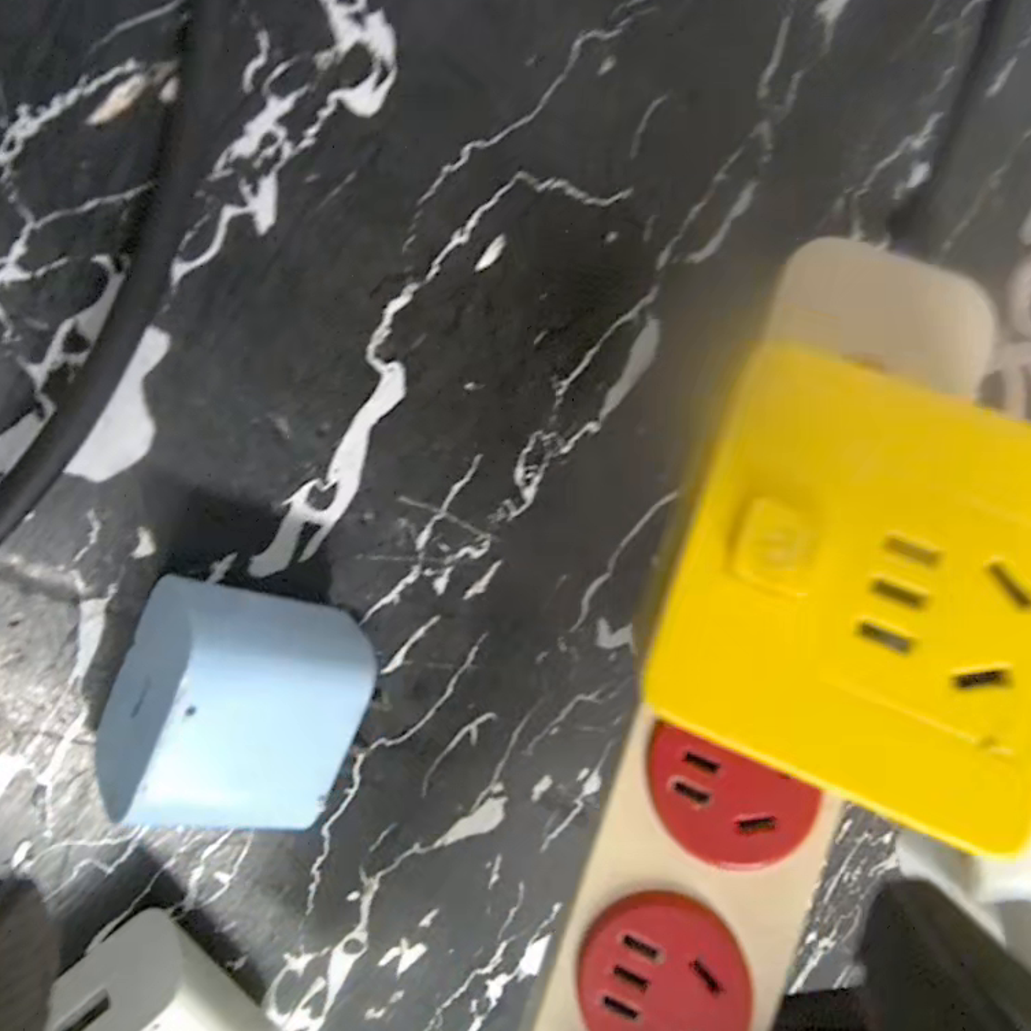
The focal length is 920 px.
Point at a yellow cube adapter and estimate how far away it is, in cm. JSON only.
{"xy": [905, 545], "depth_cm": 13.4}
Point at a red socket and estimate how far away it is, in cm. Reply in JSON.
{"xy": [668, 985], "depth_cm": 19.0}
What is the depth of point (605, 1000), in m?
0.196
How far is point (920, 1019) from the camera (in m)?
0.083
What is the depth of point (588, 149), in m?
0.207
